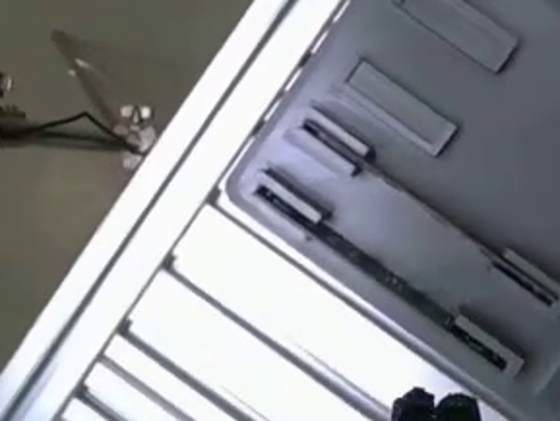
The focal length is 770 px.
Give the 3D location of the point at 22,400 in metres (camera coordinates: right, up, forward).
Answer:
(-0.128, -0.095, 0.399)

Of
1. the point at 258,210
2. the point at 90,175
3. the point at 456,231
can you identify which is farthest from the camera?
the point at 90,175

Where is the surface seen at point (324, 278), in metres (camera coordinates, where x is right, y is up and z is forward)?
(0.022, -0.033, 0.373)

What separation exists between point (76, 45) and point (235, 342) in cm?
101.2

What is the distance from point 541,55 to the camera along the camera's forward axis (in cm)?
33.6

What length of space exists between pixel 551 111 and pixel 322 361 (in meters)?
0.16

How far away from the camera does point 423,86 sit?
0.34 metres

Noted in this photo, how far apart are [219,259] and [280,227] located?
0.122 ft

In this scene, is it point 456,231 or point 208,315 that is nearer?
point 456,231

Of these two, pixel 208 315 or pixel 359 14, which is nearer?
pixel 359 14

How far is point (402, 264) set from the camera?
1.144 feet

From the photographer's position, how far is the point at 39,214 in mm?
1324

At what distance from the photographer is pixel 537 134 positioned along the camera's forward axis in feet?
1.10

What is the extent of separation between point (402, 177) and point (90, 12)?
3.423ft

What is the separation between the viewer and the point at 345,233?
13.96 inches

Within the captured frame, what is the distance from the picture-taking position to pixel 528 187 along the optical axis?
0.34 meters

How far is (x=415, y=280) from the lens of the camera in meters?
0.35
